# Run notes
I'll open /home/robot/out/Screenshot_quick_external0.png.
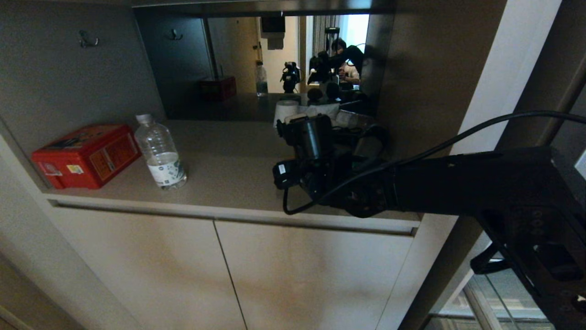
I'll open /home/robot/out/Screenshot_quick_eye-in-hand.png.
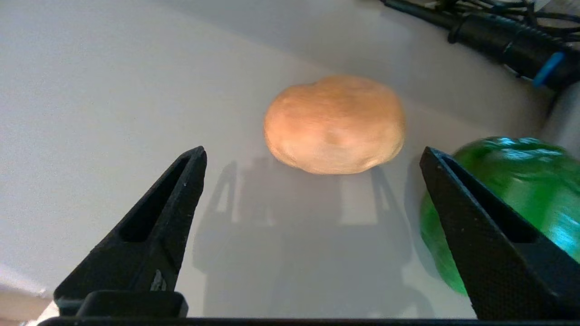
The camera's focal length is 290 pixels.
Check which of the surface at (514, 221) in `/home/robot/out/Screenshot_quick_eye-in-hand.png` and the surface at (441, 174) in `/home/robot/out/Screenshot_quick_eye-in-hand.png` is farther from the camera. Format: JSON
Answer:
{"answer": "surface at (441, 174) in `/home/robot/out/Screenshot_quick_eye-in-hand.png`"}
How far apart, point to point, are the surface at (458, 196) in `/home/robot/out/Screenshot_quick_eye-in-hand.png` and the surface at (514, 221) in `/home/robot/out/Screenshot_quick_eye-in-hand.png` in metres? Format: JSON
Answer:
{"answer_m": 0.017}
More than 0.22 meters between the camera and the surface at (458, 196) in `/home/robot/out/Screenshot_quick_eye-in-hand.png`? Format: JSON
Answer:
{"answer": false}
